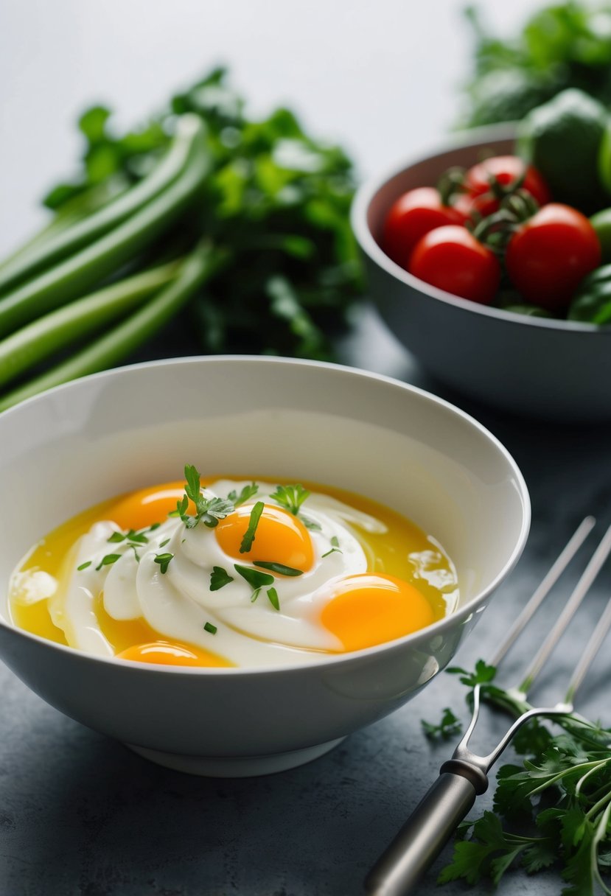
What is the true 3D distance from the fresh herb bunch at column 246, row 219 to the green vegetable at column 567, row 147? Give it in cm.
16

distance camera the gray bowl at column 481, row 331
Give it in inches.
26

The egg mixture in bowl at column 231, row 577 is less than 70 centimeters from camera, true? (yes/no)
Yes

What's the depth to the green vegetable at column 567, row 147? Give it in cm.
72

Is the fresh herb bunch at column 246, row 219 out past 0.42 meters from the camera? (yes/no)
Yes

